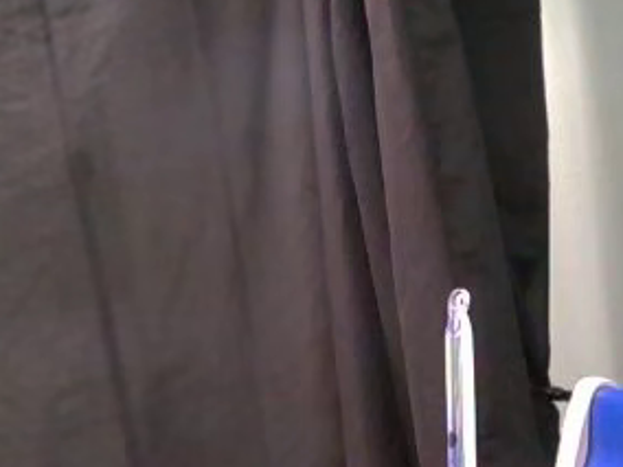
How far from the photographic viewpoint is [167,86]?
3.907 feet

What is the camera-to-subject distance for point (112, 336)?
45.94 inches

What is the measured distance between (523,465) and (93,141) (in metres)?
0.695

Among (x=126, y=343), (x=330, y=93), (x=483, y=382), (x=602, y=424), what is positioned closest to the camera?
(x=602, y=424)

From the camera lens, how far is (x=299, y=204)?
1139mm

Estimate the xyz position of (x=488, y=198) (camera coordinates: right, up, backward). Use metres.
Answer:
(0.193, 0.038, -0.939)

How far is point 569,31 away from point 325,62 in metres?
0.399

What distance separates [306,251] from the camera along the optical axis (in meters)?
1.128

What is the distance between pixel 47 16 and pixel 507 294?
2.333 ft

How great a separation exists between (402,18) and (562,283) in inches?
22.98

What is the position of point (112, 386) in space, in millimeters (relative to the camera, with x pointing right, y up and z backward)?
(-260, -204, -1161)

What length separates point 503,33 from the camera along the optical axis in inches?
46.16

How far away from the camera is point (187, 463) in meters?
1.145

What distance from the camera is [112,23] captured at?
120.3cm

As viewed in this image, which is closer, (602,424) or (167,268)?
(602,424)

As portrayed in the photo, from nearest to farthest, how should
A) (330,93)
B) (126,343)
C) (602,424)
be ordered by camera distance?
(602,424) < (330,93) < (126,343)

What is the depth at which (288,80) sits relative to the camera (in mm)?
1172

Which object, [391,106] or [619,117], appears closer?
[391,106]

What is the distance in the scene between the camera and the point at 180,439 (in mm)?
1148

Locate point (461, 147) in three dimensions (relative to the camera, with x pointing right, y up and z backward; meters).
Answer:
(0.163, 0.091, -0.937)

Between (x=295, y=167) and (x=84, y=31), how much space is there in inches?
12.99

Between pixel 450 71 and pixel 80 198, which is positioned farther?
pixel 80 198

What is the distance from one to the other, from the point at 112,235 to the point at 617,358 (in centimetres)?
71.3
